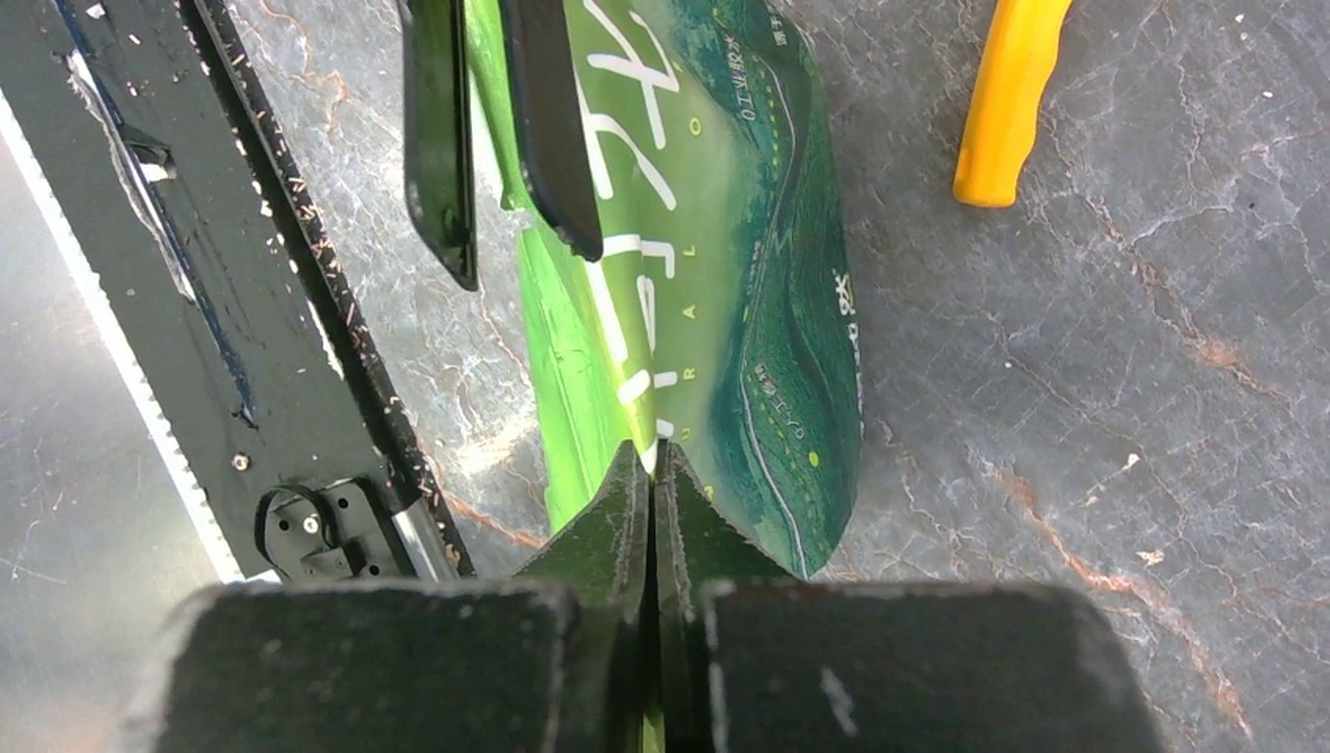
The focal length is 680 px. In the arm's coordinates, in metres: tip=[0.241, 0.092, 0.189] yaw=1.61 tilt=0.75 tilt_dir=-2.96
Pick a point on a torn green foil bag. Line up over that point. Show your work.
Torn green foil bag: pixel (695, 333)
Where the gripper would land: (707, 359)
Offset right in the image ≈ 0.008 m
Offset up in the image ≈ 0.028 m
Image right, in the arm's axes = (cos(yaw), sin(yaw)) = (cos(1.61), sin(1.61)) = (-0.039, 0.999)
Image up, in the arm's axes = (-sin(yaw), cos(yaw)) = (-0.999, -0.039)
Move = offset right × image right + offset up × image up = 0.008 × (-0.039, 0.999) + 0.028 × (-0.999, -0.039) = (-0.028, 0.007) m
Target = tip + move = (0.241, 0.092) + (-0.028, 0.007) = (0.213, 0.099) m
Length of the move = √((-0.028)² + 0.007²) = 0.029 m
Lined up already (within 0.02 m)? 0.029 ≥ 0.02, so no
